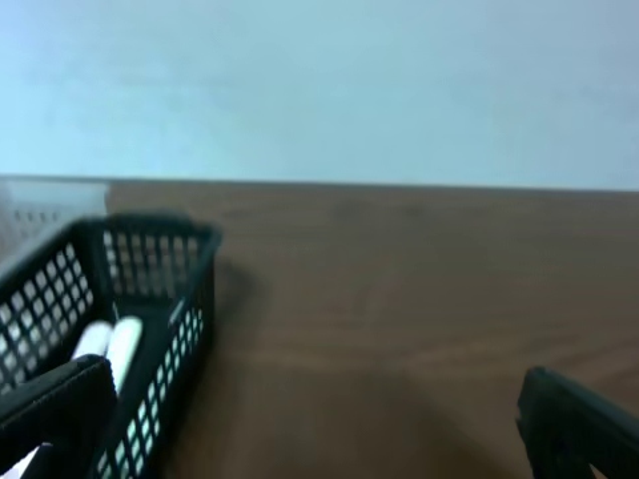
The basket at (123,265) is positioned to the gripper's left.
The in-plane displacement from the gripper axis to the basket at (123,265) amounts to 16.2 cm left and 10.1 cm down.
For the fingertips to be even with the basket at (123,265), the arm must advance 24.9 cm.
